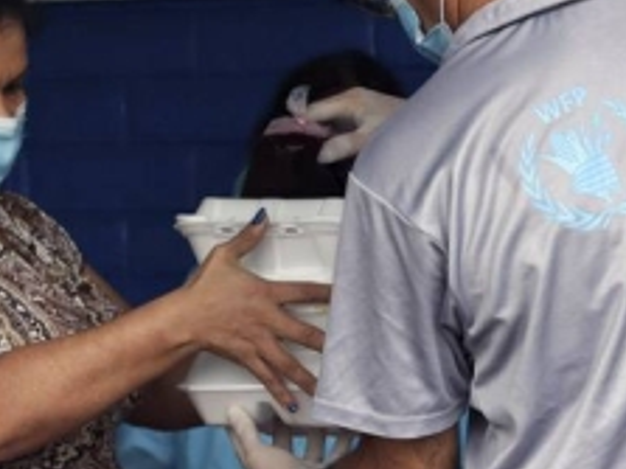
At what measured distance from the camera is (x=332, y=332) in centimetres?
267

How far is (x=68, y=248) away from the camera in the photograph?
340 centimetres

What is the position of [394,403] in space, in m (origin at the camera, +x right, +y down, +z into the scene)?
(0.08, 0.17, 2.66)

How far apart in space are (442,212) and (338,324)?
0.56ft

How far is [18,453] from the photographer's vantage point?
2971 mm

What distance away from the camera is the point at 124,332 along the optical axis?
2.97 meters

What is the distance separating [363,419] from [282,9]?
2.90m

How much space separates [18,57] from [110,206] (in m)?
2.48

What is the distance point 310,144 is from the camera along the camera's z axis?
4.49 m

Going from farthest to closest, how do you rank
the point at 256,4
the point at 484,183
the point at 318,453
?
the point at 256,4
the point at 318,453
the point at 484,183

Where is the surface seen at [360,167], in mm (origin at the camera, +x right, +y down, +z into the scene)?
(47, -66, 2643)

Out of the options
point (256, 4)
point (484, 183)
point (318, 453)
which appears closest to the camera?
point (484, 183)

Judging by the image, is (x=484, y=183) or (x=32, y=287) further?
(x=32, y=287)

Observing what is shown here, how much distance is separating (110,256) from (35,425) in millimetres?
2781

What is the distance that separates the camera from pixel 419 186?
2587mm

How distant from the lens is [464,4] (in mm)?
2733

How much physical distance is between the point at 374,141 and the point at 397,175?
0.21 ft

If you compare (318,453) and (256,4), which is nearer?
(318,453)

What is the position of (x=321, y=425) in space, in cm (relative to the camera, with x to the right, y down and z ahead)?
(1, 20, 287)

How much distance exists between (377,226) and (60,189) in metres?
3.24

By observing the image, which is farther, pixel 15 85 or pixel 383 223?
pixel 15 85

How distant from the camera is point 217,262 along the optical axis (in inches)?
120

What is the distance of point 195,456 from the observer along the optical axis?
14.9 feet
